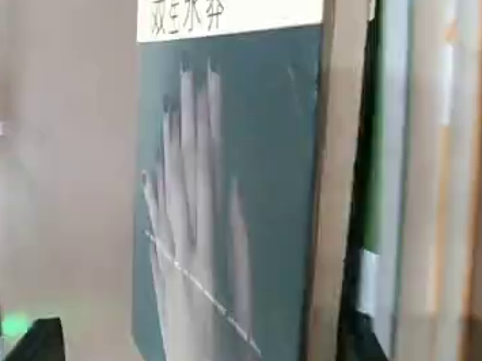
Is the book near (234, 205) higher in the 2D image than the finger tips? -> Yes.
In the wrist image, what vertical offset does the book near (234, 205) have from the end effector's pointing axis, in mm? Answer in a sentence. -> In the wrist view, the vertical jog that puts the tool tip in line with the book near (234, 205) is 30 mm up.
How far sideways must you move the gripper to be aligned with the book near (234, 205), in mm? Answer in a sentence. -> For the fingers to line up with the book near (234, 205), the hand should shift 8 mm right.
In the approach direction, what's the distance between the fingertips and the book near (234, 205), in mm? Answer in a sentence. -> In the pointing direction, the distance still to close between the jaws and the book near (234, 205) is 22 mm.
